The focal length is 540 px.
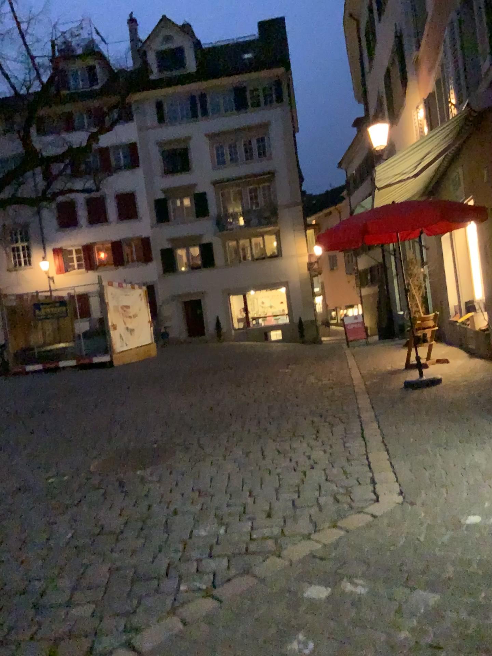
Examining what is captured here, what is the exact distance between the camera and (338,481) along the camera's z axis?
3535 millimetres

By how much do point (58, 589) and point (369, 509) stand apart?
5.42 feet

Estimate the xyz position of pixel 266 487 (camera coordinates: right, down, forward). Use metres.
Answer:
(0.14, 1.11, 3.62)

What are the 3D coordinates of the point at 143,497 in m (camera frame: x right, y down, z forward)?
(-0.69, 1.21, 3.72)

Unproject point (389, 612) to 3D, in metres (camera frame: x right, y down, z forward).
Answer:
(0.55, 1.10, 2.06)

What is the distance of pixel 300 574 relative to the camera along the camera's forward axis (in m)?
2.45

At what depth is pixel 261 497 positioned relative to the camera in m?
3.45

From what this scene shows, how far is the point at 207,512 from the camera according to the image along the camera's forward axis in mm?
3320

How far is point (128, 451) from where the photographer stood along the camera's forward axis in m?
4.88

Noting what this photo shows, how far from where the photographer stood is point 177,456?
15.1 ft

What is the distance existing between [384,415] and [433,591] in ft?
9.04

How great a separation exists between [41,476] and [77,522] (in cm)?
114

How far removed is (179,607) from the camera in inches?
92.4

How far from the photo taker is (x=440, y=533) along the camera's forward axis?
2609 mm

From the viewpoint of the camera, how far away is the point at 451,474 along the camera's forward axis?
10.9 ft
